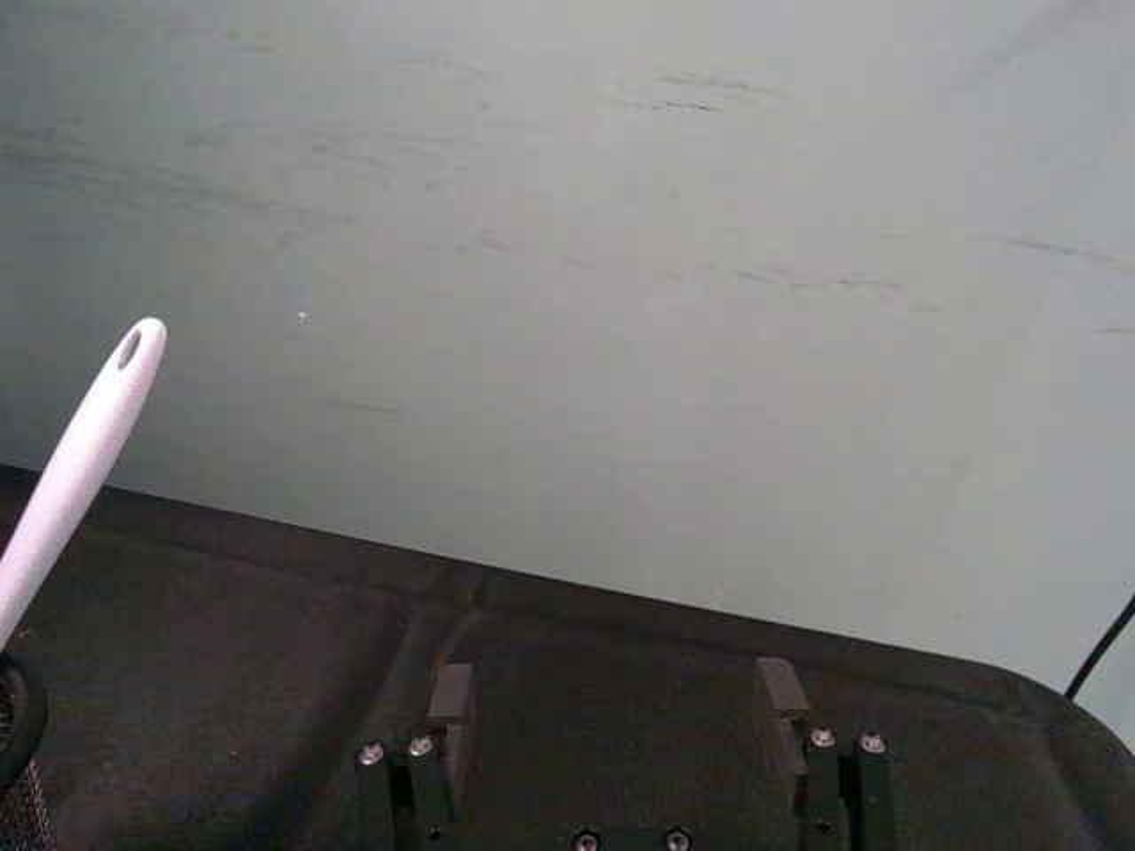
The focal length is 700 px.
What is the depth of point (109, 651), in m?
0.32
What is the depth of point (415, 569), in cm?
39.3
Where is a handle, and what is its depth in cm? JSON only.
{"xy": [84, 456], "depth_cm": 14.8}
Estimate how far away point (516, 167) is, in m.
0.61
